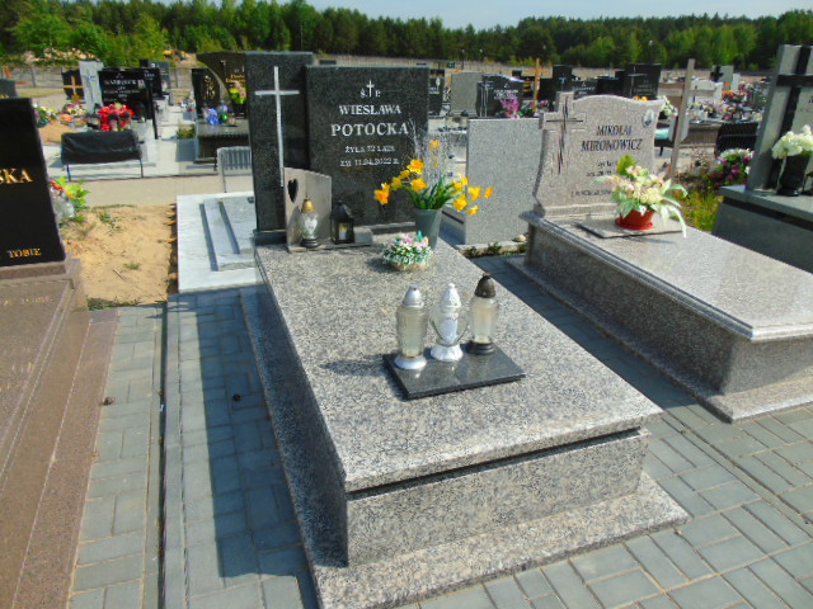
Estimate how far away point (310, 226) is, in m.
3.22
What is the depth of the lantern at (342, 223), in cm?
325.3
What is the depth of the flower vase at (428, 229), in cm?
324.8
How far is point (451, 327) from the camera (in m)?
2.05
